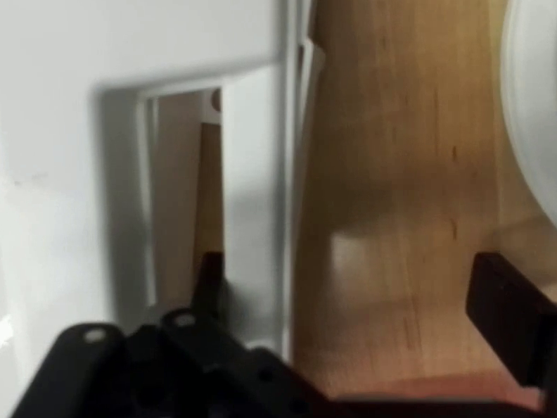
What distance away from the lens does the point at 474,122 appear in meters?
0.158

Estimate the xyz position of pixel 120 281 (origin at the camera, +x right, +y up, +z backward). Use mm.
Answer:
(-37, -17, -120)

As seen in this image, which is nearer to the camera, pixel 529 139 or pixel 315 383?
pixel 529 139

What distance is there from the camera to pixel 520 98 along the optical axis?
13.2 centimetres

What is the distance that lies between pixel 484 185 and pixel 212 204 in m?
0.091

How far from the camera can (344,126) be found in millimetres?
169

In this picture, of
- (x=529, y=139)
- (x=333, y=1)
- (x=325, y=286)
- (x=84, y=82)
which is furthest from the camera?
(x=325, y=286)

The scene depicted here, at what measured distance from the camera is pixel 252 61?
106 millimetres

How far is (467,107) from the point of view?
15.8cm

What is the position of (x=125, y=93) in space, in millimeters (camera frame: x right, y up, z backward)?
(-32, 24, -108)

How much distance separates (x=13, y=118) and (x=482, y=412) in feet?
0.353

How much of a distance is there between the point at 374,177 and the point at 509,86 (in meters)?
0.050

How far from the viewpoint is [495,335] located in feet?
0.488

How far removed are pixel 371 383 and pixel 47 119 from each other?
0.468 feet

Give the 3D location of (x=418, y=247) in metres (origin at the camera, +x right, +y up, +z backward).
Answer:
(0.046, -0.013, -0.172)

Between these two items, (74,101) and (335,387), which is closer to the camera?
(74,101)

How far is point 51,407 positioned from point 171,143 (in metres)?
0.084

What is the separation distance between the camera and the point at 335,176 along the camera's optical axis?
173mm

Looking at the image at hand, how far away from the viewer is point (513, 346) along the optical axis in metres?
0.139

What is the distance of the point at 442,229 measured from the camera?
16.9 centimetres

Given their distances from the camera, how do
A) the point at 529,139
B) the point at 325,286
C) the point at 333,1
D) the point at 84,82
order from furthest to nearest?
the point at 325,286 → the point at 333,1 → the point at 529,139 → the point at 84,82
